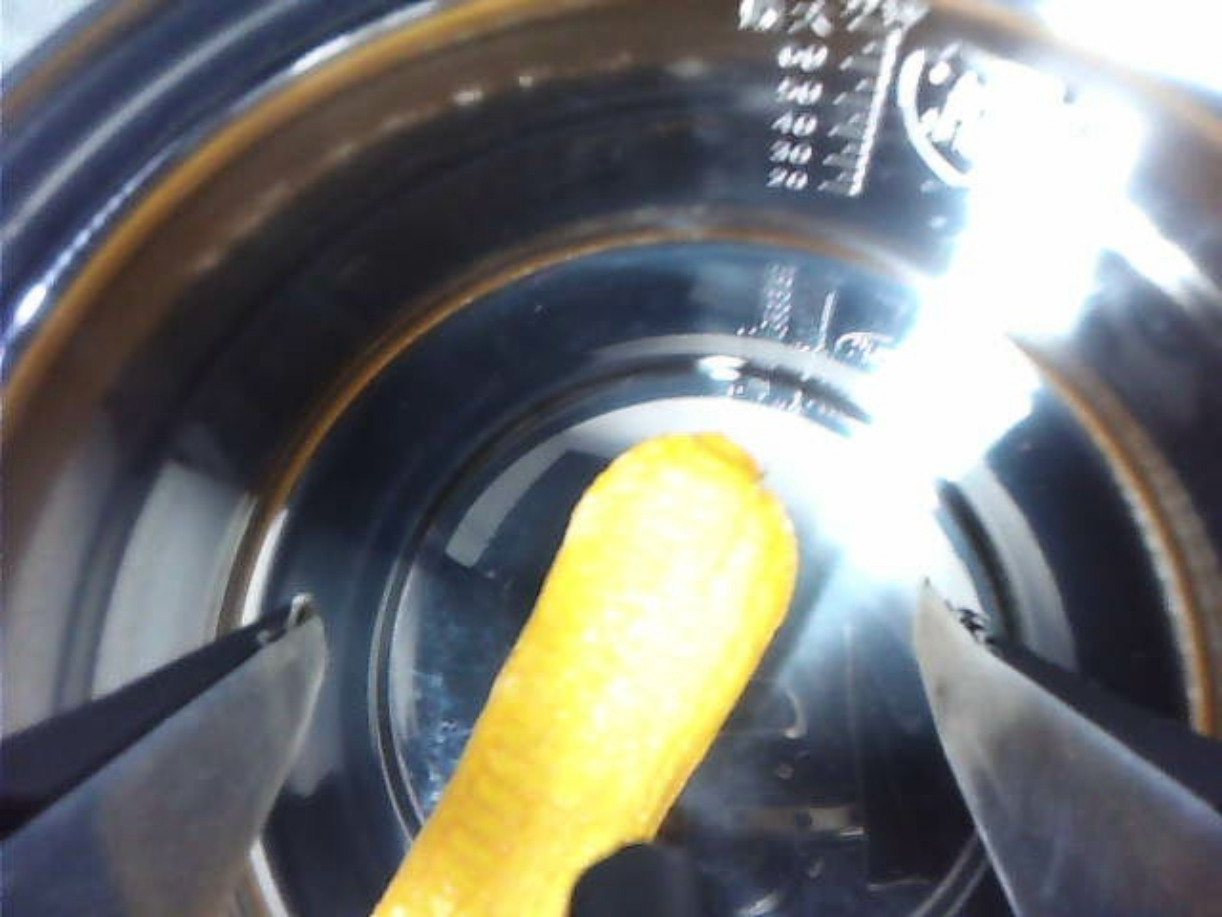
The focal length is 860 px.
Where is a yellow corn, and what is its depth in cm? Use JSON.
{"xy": [663, 600], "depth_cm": 13.7}
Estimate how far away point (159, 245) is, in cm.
14.3
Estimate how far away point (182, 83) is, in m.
0.132
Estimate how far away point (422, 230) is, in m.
0.168
